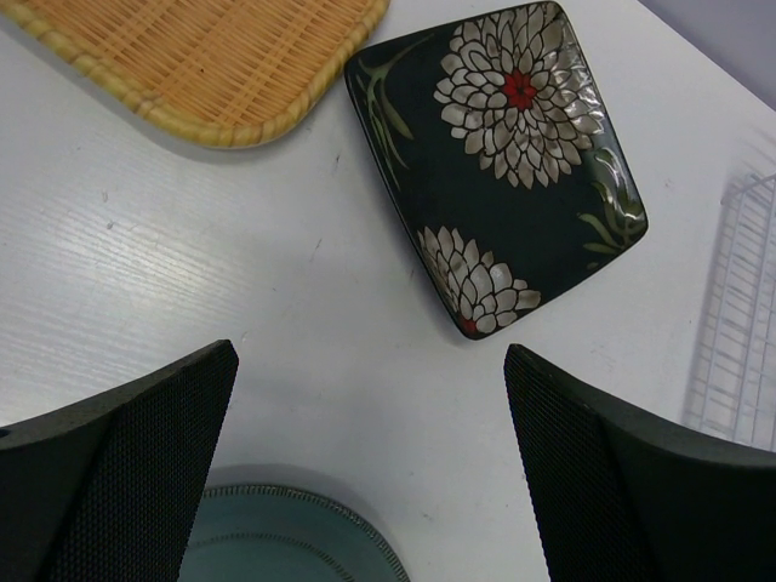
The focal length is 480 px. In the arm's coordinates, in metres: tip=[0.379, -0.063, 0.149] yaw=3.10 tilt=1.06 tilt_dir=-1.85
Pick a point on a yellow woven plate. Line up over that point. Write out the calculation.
Yellow woven plate: at (224, 73)
Spot straight below the gripper: (286, 352)
Gap right in the picture ≈ -0.043 m
Gap up in the picture ≈ 0.152 m
Picture right, in the arm's axes = (cos(yaw), sin(yaw)) = (cos(3.10), sin(3.10)) = (-0.999, 0.042)
Picture up, in the arm's axes = (-sin(yaw), cos(yaw)) = (-0.042, -0.999)
Move = gap right · picture right + gap up · picture up = -0.043 · (-0.999, 0.042) + 0.152 · (-0.042, -0.999) = (0.037, -0.154) m
New position = tip + move = (0.379, -0.063) + (0.037, -0.154) = (0.416, -0.217) m
Length of the move = √(0.037² + (-0.154)²) = 0.158 m
Lined up to begin with (within 0.02 m)? 0.158 ≥ 0.02, so no
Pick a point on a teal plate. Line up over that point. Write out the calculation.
Teal plate: at (255, 532)
Spot straight below the gripper: (286, 352)
Gap right in the picture ≈ -0.014 m
Gap up in the picture ≈ -0.096 m
Picture right, in the arm's axes = (cos(yaw), sin(yaw)) = (cos(3.10), sin(3.10)) = (-0.999, 0.042)
Picture up, in the arm's axes = (-sin(yaw), cos(yaw)) = (-0.042, -0.999)
Move = gap right · picture right + gap up · picture up = -0.014 · (-0.999, 0.042) + (-0.096) · (-0.042, -0.999) = (0.018, 0.095) m
New position = tip + move = (0.379, -0.063) + (0.018, 0.095) = (0.397, 0.032) m
Length of the move = √(0.018² + 0.095²) = 0.097 m
Lined up to begin with (within 0.02 m)? 0.097 ≥ 0.02, so no
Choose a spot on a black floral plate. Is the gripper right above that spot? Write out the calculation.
Black floral plate: at (491, 136)
Spot straight below the gripper: (286, 352)
Gap right in the picture ≈ 0.134 m
Gap up in the picture ≈ 0.152 m
Picture right, in the arm's axes = (cos(yaw), sin(yaw)) = (cos(3.10), sin(3.10)) = (-0.999, 0.042)
Picture up, in the arm's axes = (-sin(yaw), cos(yaw)) = (-0.042, -0.999)
Move = gap right · picture right + gap up · picture up = 0.134 · (-0.999, 0.042) + 0.152 · (-0.042, -0.999) = (-0.140, -0.146) m
New position = tip + move = (0.379, -0.063) + (-0.140, -0.146) = (0.239, -0.209) m
Length of the move = √((-0.140)² + (-0.146)²) = 0.202 m
Lined up (within 0.02 m)? 0.202 ≥ 0.02, so no
